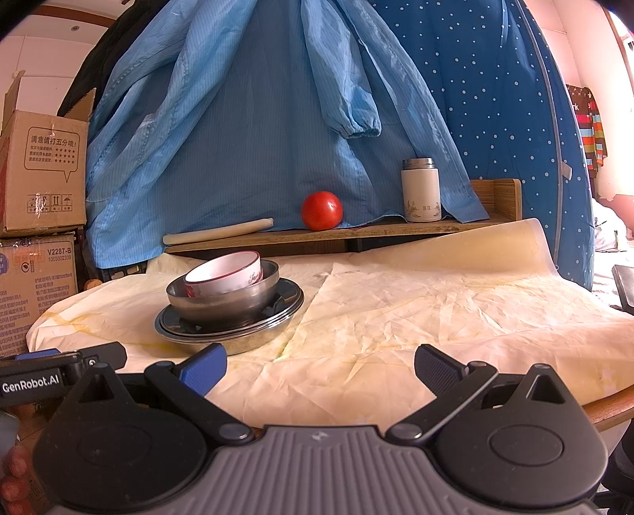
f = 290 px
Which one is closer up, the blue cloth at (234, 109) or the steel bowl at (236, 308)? the steel bowl
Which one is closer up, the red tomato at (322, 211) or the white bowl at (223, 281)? the white bowl
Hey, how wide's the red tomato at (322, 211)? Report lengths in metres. 0.071 metres
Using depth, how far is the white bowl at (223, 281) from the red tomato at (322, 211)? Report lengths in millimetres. 254 millimetres
